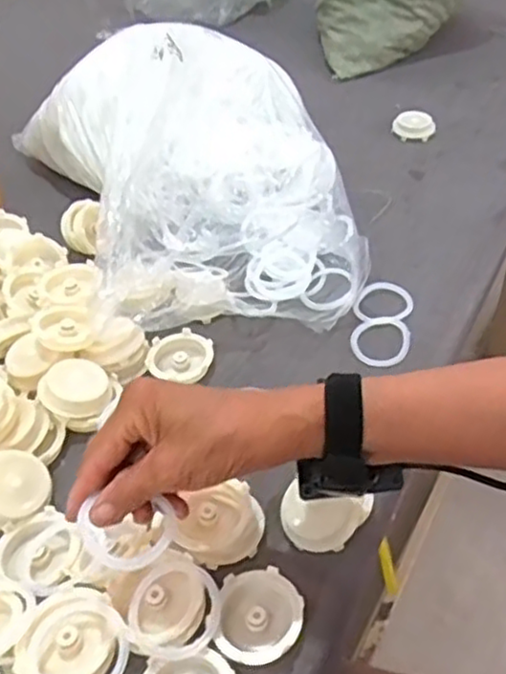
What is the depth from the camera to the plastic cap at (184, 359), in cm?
62.0
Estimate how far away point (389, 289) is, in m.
0.676
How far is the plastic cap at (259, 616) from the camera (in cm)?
44.2
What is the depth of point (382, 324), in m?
0.643
